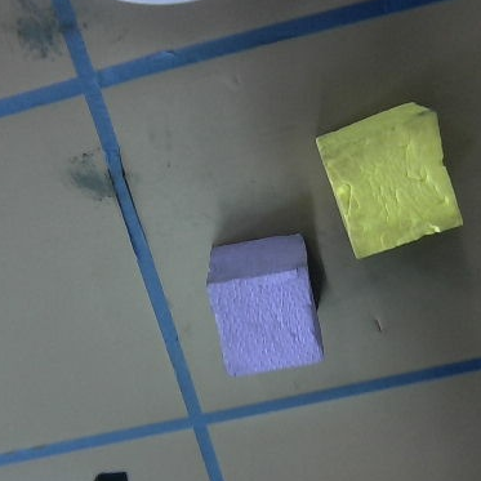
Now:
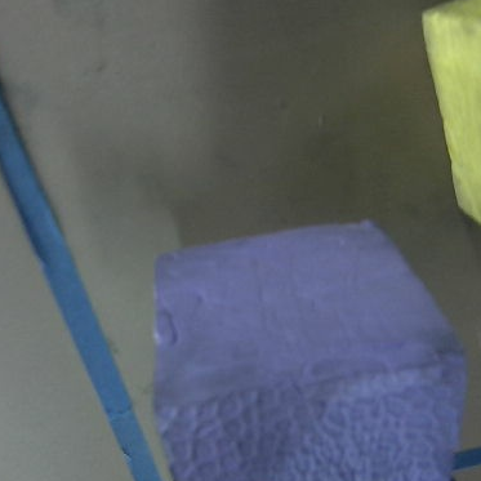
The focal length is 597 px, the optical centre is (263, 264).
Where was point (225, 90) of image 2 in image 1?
[224, 175]
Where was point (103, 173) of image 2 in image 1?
[168, 213]
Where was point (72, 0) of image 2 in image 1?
[157, 137]
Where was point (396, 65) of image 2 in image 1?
[306, 162]
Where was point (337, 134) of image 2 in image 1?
[279, 195]
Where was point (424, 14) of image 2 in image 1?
[316, 140]
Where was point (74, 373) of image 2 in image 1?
[149, 317]
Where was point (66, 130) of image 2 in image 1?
[151, 193]
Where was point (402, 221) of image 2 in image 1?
[317, 239]
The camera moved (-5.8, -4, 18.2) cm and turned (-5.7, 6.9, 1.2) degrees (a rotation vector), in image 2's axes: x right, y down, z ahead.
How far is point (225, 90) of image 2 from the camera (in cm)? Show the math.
In image 1: (224, 175)
Lens distortion: small
Corrected for the turn = (224, 175) rotated by (5.7, -6.9, -1.2) degrees = (147, 113)
Disparity in x = 147 - 225 = -78 px
Pixels from centre = 147 - 263 = -116 px
Depth = (focal length · move right - pixels from centre · move ahead) / disparity = (597 · (-5.8) - (-116) · 18.2) / (-78) = (-3462.6 - (-2111.2)) / (-78) = -1351.4 / (-78) = 17.3 cm
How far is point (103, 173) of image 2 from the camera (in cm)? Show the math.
In image 1: (168, 213)
Lens distortion: small
Corrected for the turn = (168, 213) rotated by (5.7, -6.9, -1.2) degrees = (89, 153)
Disparity in y = 153 - 173 = -20 px
Pixels from centre = 153 - 264 = -111 px
Depth = (focal length · move down - pixels from centre · move ahead) / disparity = (597 · (-4) - (-111) · 18.2) / (-20) = (-2388 - (-2020.2)) / (-20) = -367.8 / (-20) = 18.4 cm
